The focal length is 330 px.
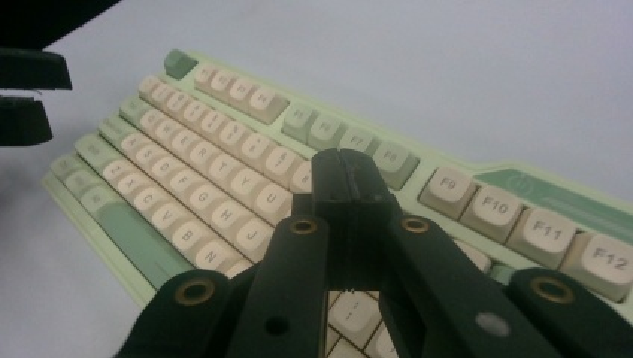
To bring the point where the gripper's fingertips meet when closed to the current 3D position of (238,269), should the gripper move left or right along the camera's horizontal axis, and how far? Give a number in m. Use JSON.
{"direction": "left", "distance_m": 0.043}

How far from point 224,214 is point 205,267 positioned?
27 mm

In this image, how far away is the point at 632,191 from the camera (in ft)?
0.514

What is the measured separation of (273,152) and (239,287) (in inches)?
4.43

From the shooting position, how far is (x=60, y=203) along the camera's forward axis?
0.653 feet

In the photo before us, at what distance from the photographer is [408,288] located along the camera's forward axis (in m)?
0.062

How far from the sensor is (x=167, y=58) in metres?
0.235

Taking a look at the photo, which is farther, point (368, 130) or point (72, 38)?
point (72, 38)

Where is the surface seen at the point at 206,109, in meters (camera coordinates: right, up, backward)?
(-0.067, 0.043, -0.200)

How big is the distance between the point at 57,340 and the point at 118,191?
8.5 cm

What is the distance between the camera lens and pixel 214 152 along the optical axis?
182 mm

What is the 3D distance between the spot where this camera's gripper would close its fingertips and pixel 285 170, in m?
0.056

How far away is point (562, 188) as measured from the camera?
5.18 inches

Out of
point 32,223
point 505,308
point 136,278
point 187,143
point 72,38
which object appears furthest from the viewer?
point 72,38

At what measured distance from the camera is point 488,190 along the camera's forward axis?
0.422ft

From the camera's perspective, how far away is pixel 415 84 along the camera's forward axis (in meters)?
0.225

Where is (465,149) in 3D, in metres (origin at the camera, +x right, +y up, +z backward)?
(0.087, 0.017, -0.189)

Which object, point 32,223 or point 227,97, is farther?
point 32,223

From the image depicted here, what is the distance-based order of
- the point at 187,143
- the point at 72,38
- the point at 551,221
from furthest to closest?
the point at 72,38 → the point at 187,143 → the point at 551,221

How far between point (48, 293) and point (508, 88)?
30.8 centimetres

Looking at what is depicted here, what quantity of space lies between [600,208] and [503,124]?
81 mm

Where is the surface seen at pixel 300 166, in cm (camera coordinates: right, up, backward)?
(-0.7, 0.6, -16.1)

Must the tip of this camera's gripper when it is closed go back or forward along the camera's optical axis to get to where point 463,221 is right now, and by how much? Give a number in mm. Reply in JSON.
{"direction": "forward", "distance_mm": 19}

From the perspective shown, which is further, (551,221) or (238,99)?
(238,99)

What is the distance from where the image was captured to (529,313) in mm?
54

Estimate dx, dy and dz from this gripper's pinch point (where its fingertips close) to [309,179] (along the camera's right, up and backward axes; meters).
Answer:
(-0.012, 0.006, -0.043)

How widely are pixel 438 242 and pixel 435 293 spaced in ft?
0.055
